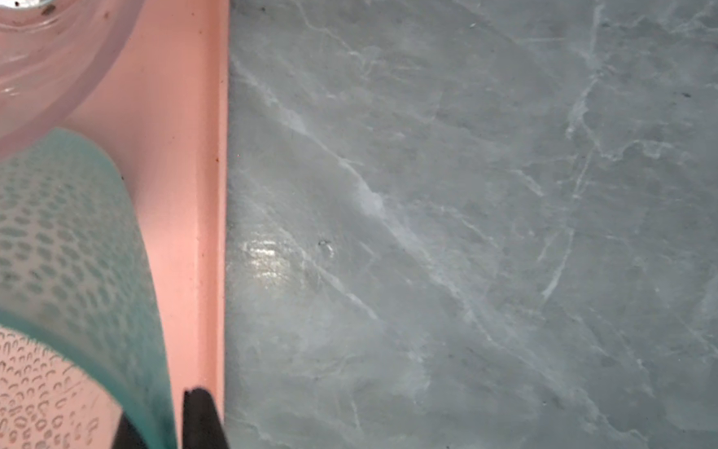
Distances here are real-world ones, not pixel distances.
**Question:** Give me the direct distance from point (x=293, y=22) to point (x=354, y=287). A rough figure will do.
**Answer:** 96 millimeters

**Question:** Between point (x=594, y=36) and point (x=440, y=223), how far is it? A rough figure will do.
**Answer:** 79 millimeters

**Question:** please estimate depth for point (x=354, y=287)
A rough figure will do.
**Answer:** 223 millimeters

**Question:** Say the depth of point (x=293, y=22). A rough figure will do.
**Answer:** 176 millimeters

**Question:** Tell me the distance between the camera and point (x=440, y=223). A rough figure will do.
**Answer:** 224 millimeters

